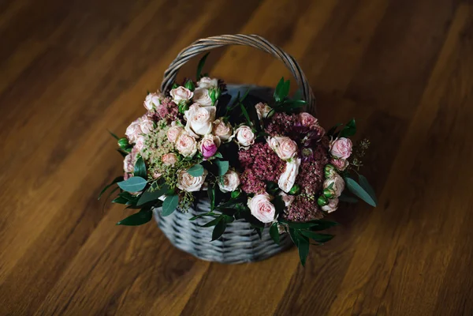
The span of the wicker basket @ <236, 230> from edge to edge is 23.4 cm.
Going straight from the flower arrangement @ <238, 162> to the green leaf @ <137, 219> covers 18.0 cm.
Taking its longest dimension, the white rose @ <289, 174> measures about 5.1 cm.
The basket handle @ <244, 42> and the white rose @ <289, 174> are 21.9 cm apart.
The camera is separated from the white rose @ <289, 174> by 106.9 cm.
